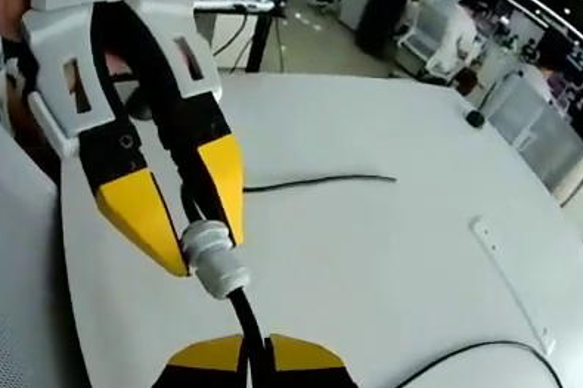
Give me the depth of the gland at (208, 250).
[A] 12 cm
[B] 6 cm
Answer: A
Roughly how long would you say the gland at (208, 250) is? Round it.
Answer: 3 cm
Planning a pinch grasp: is the gland at (208, 250) narrower than the 5 cm finger gap?
[A] No
[B] Yes
Answer: B
